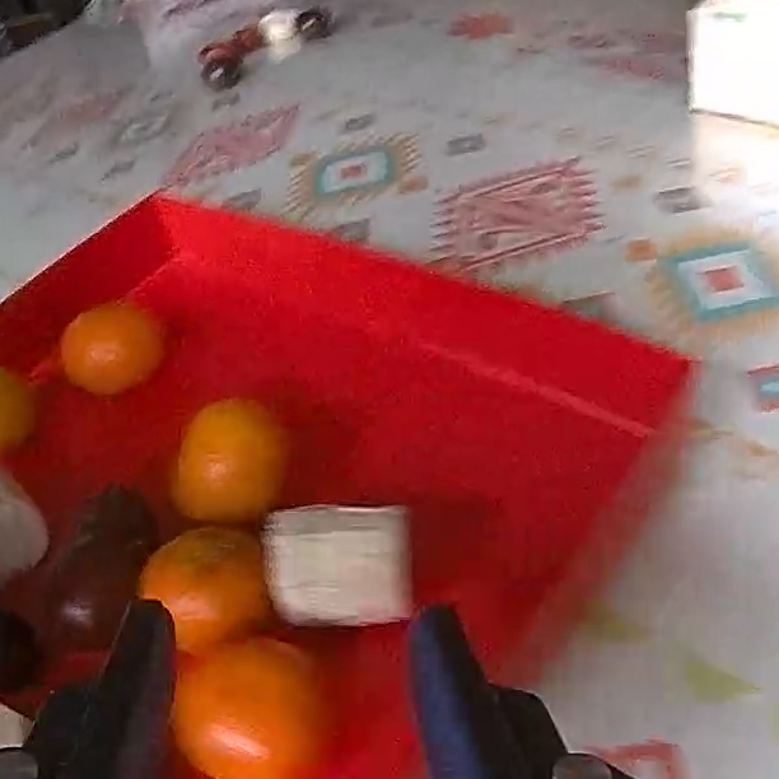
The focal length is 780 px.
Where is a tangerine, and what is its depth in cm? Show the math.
Pixel: (110, 349)
Endpoints: (63, 365), (162, 332)
Size in pixels = sqrt((162 - 63)**2 + (365 - 332)**2) = 104 px
Actual size ~ 3.7 cm
Distance from the camera = focal length * actual size / size in pixels = 780 * 3.7 / 104 = 27.8 cm
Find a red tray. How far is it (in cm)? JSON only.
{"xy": [521, 429], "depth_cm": 22.4}
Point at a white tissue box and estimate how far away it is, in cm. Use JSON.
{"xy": [768, 61], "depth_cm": 29.1}
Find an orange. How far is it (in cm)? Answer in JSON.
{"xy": [251, 722], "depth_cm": 15.3}
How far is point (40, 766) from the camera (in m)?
0.077
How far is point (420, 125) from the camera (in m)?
0.385
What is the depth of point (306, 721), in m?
0.153
